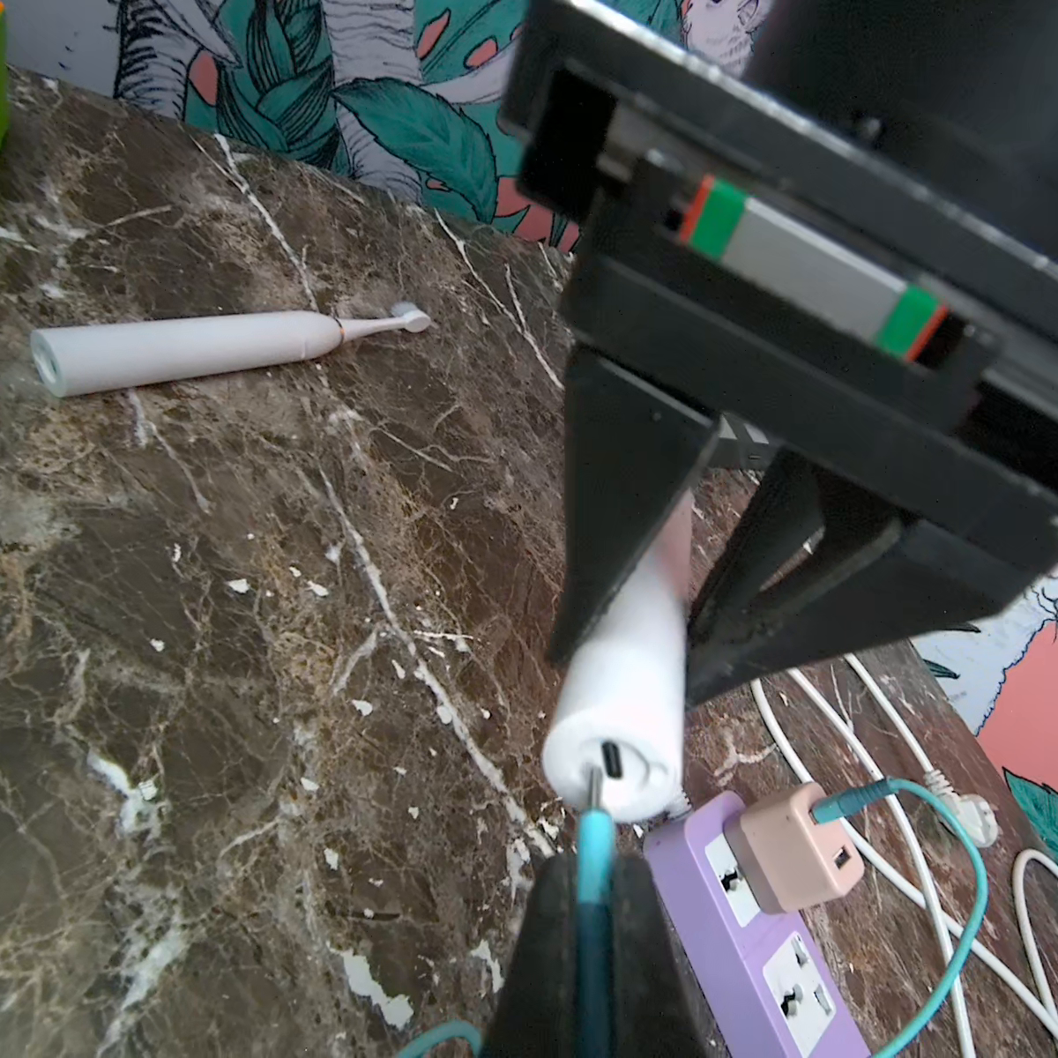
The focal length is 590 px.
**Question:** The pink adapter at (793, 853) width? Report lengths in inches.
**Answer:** 1.9in

